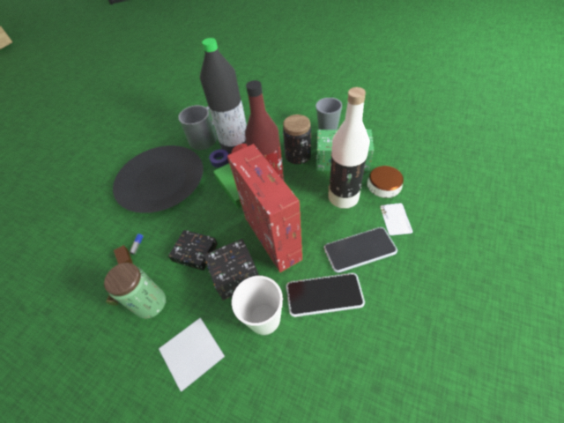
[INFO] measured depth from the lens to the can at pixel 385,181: 79 centimetres.
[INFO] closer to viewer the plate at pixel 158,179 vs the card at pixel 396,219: The card.
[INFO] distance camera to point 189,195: 83 centimetres.
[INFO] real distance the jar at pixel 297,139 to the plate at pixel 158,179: 41 centimetres.
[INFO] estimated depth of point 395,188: 78 centimetres.
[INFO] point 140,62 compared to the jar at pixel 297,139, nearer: The jar at pixel 297,139.
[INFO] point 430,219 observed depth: 76 centimetres.
